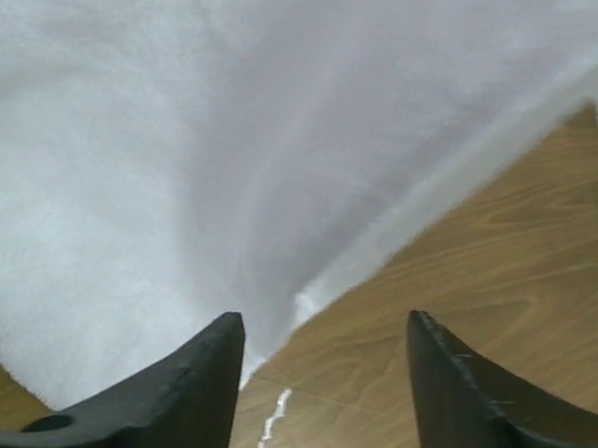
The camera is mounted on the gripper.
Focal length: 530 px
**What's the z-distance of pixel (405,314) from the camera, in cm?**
35.6 centimeters

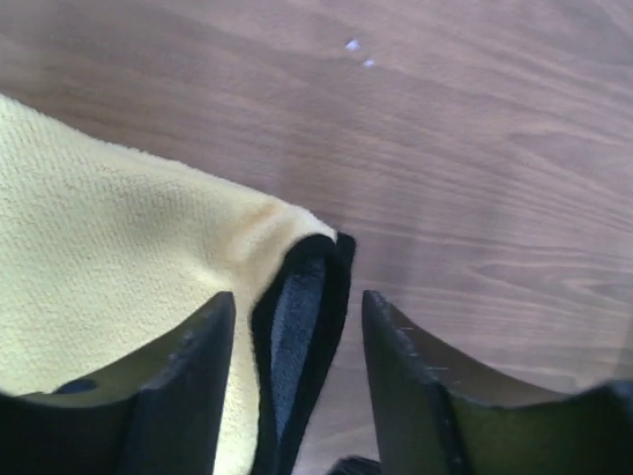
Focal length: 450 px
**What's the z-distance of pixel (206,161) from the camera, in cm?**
17.2 centimeters

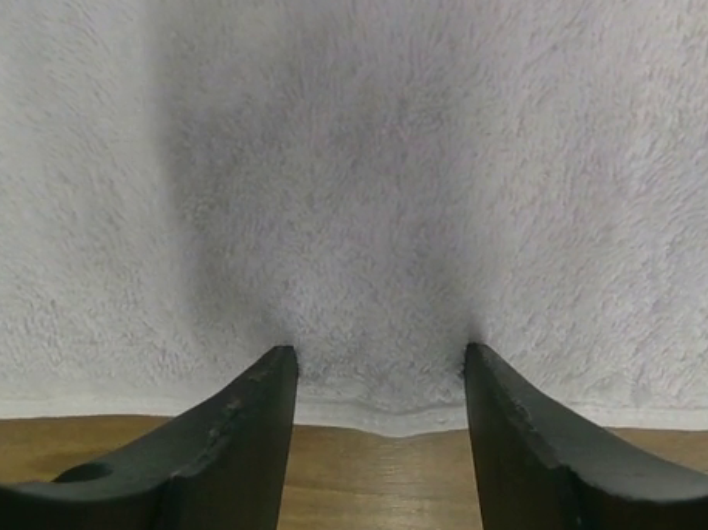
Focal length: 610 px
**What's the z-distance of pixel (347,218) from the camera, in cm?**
13.7 centimeters

